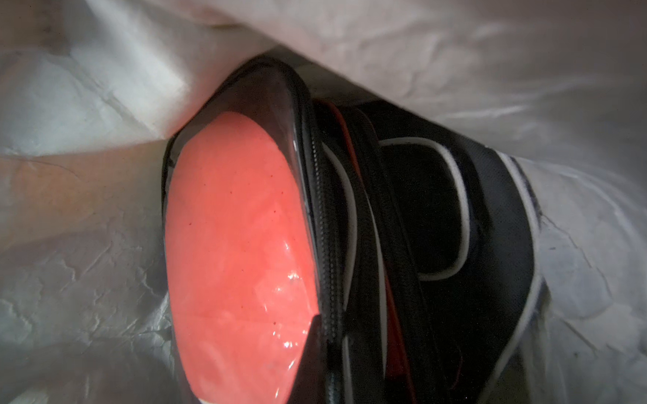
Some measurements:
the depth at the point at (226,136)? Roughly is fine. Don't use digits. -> One hundred twenty-nine millimetres.
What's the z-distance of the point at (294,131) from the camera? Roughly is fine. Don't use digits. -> Ninety-nine millimetres.
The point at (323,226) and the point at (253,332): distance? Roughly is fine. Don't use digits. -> Sixty-four millimetres.
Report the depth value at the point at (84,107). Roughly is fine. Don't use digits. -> Eighty-nine millimetres.
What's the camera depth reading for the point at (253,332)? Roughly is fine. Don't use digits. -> One hundred seventeen millimetres.
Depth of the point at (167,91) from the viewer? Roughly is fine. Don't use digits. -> Eighty-two millimetres.
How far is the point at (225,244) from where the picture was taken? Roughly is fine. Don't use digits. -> One hundred thirty-one millimetres.
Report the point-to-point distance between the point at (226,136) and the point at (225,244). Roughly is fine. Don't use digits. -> Fifty-three millimetres.
